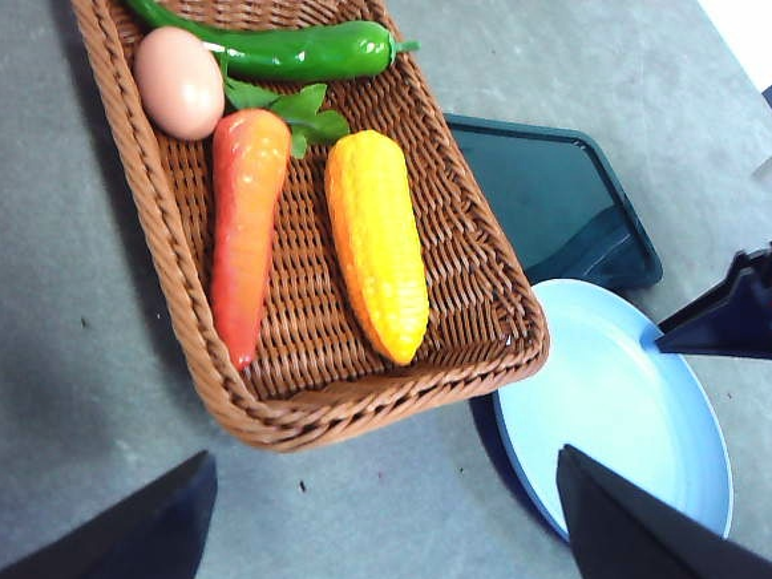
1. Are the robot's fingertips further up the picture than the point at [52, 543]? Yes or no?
Yes.
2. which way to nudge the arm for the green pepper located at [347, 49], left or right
Left.
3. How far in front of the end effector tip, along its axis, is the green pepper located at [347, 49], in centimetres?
30 centimetres.
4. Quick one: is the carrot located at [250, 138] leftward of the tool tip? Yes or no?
Yes.
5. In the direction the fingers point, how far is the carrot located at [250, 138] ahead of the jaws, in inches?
8 inches.
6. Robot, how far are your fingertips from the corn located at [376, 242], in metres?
0.20 metres.
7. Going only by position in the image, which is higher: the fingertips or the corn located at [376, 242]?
The corn located at [376, 242].
